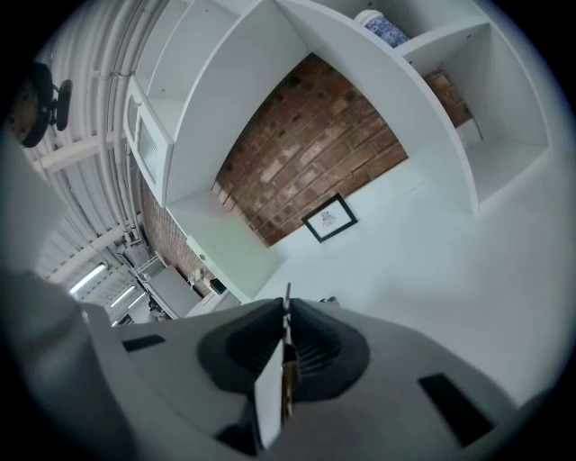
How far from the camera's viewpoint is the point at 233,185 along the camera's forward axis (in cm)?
63.8

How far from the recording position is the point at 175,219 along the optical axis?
437 mm

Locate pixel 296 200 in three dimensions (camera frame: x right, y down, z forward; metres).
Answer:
(0.025, -0.127, 0.554)

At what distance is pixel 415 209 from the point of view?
24.2 centimetres

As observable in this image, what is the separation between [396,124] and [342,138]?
0.19 m

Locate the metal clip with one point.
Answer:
(286,302)

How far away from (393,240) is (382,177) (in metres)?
0.21

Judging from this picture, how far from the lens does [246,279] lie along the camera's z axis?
48.1cm

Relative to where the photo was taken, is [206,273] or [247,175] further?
[206,273]

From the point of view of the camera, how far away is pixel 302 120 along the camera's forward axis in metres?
0.39

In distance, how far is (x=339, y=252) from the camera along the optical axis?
1.126 ft

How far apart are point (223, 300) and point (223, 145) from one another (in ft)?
3.32

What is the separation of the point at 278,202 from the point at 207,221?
32.5 centimetres

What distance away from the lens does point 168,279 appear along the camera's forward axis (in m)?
1.67

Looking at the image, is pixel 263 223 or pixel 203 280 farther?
pixel 203 280

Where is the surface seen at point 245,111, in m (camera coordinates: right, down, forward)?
(-0.145, -0.384, 0.339)

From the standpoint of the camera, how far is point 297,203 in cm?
55.9

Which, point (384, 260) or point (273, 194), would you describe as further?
point (273, 194)
